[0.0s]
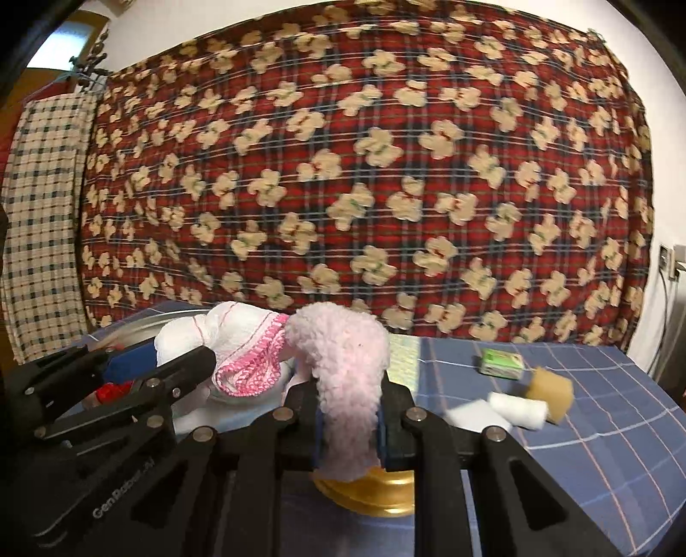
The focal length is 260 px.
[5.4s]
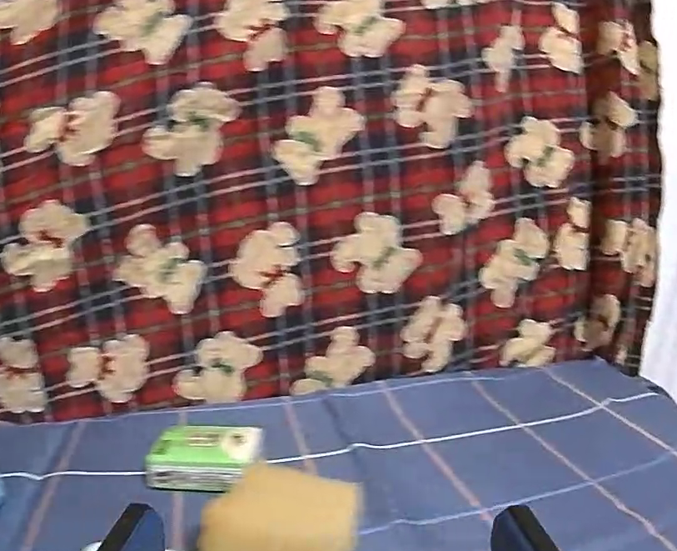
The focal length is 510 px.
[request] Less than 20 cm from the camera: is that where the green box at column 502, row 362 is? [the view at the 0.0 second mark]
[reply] No
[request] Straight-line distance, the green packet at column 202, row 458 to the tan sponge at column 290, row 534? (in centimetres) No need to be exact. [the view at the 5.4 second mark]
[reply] About 11 cm.
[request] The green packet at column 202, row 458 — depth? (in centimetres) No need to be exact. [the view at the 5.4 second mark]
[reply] It's roughly 29 cm from the lens.
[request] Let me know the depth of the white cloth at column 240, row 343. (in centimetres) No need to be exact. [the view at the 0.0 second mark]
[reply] 14 cm from the camera.
